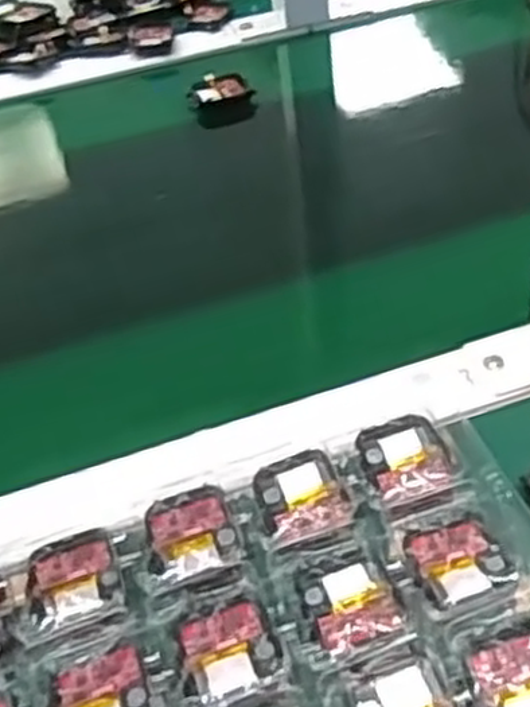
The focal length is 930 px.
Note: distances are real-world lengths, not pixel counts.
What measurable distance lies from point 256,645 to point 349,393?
0.143 m

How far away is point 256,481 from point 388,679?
0.108 metres

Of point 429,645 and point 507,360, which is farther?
point 507,360

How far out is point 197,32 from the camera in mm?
763

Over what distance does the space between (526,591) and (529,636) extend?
21 mm

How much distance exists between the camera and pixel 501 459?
40.9 cm

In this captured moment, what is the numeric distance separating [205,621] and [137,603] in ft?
0.090

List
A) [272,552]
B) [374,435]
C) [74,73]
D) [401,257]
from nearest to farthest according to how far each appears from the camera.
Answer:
[272,552] < [374,435] < [74,73] < [401,257]

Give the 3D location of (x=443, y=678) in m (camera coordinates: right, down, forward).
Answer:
(0.064, 0.116, 0.339)

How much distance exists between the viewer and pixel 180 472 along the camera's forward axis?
1.410 ft

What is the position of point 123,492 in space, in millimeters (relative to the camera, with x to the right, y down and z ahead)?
(-62, 61, 422)

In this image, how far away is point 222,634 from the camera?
0.369m

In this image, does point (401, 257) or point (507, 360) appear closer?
point (507, 360)

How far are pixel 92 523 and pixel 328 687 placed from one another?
0.409ft

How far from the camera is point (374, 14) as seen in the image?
78.1cm

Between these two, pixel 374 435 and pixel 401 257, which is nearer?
pixel 374 435

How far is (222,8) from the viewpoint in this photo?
2.610 feet

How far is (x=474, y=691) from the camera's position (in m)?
0.335

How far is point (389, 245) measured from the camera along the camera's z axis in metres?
0.967

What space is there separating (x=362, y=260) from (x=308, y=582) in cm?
62.6

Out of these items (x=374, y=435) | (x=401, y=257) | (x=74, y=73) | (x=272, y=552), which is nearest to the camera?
(x=272, y=552)

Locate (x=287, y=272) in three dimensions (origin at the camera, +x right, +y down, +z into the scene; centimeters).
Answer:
(2.3, -8.3, 95.0)

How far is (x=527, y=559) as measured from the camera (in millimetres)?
368
